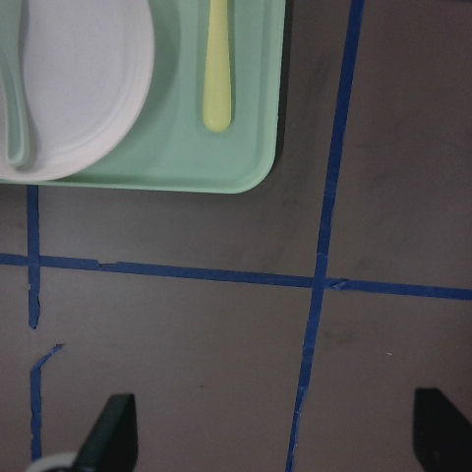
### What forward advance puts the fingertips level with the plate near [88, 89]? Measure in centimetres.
20.9cm

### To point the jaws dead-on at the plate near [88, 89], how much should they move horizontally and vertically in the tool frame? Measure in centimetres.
left by 12.9cm, up by 15.1cm

